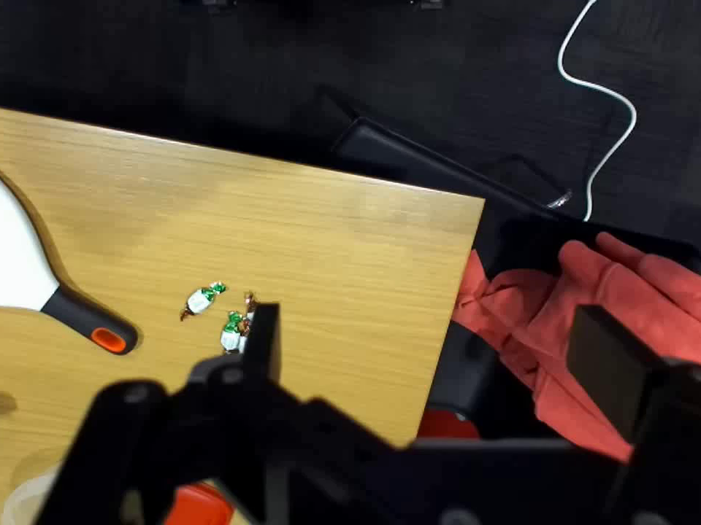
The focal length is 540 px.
<question>From this vantage point, how far off is point (28, 302)? [centimetres] Tell me briefly.</question>
<answer>Somewhere near 53.7 cm.</answer>
<question>At which pixel can you see the red cloth, and how far away, in centimetres? Don't guess: give "N/A" if it isn't shown.</question>
<answer>(650, 302), 67.3 cm</answer>
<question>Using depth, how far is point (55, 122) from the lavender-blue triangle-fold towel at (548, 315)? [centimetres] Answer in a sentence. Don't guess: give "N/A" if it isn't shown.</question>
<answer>N/A</answer>
